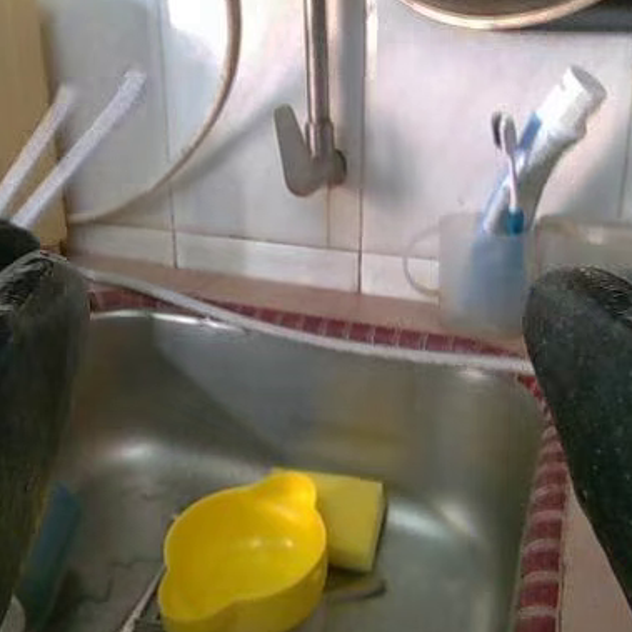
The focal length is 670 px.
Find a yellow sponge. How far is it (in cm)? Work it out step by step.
Pixel: (351, 504)
Edge pixels: (332, 564), (345, 475)
Apparent size = √((345 - 332)² + (564 - 475)²) = 90 px
Real size ≈ 6.8 cm
Distance from the camera = focal length × real size / apparent size = 670 × 6.8 / 90 = 50.6 cm
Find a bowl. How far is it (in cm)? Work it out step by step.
Pixel: (247, 547)
Edge pixels: (166, 559), (326, 555)
Apparent size = √((326 - 166)² + (559 - 555)²) = 160 px
Real size ≈ 10.3 cm
Distance from the camera = focal length × real size / apparent size = 670 × 10.3 / 160 = 43.1 cm
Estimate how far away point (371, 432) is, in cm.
51.3
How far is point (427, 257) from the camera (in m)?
0.555
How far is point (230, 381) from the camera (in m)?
0.563
